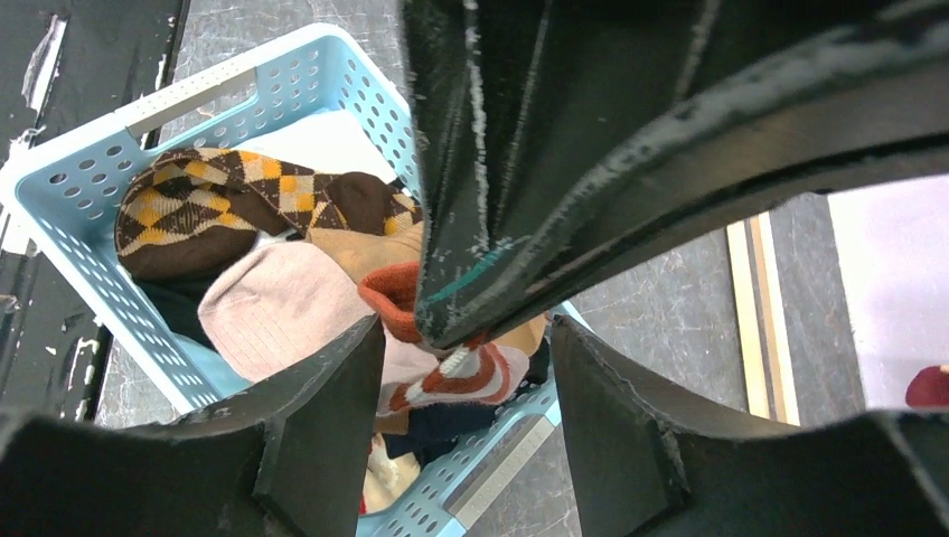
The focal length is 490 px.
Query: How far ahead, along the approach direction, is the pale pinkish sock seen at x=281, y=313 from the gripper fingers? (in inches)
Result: 2.9
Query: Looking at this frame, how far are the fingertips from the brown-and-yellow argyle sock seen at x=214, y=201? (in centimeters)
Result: 25.1
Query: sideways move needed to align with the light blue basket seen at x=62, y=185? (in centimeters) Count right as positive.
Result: -21.8
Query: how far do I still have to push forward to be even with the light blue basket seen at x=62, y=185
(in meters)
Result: 0.115
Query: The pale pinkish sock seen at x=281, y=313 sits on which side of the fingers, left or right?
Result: left
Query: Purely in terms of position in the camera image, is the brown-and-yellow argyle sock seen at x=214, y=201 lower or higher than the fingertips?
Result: Higher.
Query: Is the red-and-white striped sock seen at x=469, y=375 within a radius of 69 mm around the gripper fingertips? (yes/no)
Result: Yes.
